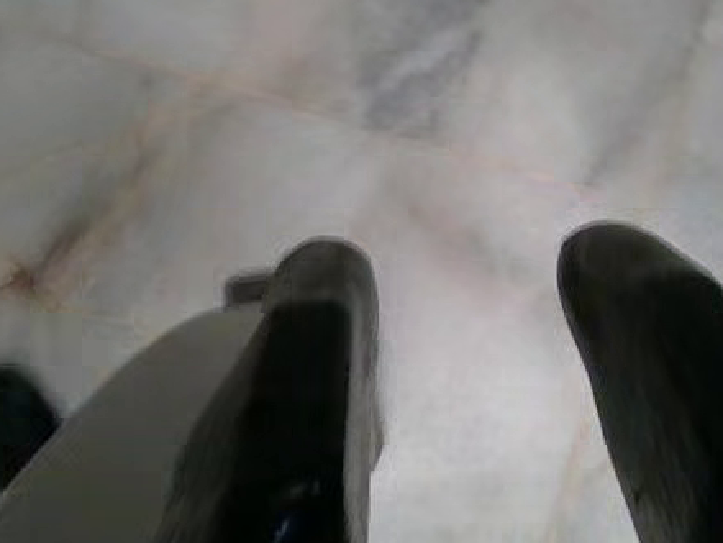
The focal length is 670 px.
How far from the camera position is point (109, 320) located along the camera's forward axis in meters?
0.653

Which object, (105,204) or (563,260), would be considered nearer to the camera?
(563,260)

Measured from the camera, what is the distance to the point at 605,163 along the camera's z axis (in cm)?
61.7

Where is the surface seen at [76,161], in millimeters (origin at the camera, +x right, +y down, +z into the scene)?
(-271, -106, 640)

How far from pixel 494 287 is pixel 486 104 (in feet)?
0.576

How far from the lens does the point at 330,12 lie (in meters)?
0.618

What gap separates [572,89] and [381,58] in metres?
0.185

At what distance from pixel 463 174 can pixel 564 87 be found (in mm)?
128

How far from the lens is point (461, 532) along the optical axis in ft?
2.156

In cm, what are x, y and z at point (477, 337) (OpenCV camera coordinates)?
(11.2, 6.2, 63.8)

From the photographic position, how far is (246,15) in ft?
2.041

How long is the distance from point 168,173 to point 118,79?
0.100 metres

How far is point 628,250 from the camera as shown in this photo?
0.280ft

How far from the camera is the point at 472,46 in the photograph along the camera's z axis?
614 mm

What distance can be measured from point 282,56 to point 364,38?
3.15 inches

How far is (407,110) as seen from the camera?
623 millimetres

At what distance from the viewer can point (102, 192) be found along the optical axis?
64.2 cm

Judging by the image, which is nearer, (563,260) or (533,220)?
(563,260)

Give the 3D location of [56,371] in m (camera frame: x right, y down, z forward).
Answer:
(-0.292, 0.095, 0.659)

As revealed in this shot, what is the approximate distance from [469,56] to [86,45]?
1.199ft

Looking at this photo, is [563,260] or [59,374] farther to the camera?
[59,374]
